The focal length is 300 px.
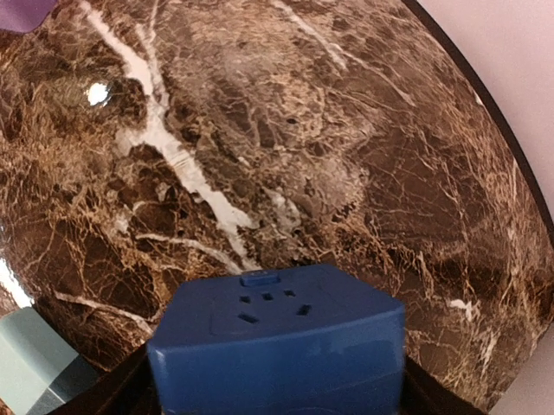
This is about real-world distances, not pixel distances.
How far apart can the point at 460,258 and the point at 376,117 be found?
0.278ft

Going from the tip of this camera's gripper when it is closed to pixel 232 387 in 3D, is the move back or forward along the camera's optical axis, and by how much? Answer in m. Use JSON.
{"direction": "back", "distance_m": 0.038}

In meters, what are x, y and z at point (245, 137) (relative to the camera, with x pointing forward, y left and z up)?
(0.113, 0.009, 0.027)

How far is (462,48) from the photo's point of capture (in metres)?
0.143

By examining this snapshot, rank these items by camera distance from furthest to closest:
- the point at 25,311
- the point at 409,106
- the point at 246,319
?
1. the point at 409,106
2. the point at 25,311
3. the point at 246,319

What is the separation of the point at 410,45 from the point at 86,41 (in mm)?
158

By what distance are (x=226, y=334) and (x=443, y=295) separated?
4.76 inches

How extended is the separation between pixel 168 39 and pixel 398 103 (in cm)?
10.7

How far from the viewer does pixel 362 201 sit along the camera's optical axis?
121 millimetres

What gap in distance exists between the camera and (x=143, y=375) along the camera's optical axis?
0.241 feet

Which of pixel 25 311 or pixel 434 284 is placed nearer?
pixel 25 311

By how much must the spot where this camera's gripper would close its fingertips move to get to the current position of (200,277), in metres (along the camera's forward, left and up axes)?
(0.017, 0.027, 0.025)

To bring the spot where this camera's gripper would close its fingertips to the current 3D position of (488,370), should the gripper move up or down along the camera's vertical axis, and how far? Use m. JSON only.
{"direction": "down", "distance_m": 0.056}

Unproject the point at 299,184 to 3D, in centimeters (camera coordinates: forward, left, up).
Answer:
(11.7, -1.2, 0.9)

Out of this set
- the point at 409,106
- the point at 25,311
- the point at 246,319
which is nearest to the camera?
the point at 246,319

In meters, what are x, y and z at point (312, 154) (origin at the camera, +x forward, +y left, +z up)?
(0.117, -0.017, 0.022)

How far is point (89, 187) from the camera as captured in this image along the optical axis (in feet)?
0.339

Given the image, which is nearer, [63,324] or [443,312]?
[63,324]

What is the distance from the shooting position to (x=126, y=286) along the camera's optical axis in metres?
0.106

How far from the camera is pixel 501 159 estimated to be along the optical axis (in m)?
0.136

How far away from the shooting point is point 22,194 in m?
0.098

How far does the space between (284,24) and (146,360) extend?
14.1cm

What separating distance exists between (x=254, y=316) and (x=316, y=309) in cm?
1.6

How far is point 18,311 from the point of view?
3.39 inches

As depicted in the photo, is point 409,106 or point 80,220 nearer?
point 80,220

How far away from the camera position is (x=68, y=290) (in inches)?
4.00

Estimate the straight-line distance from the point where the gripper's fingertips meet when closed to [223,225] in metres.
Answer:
0.052
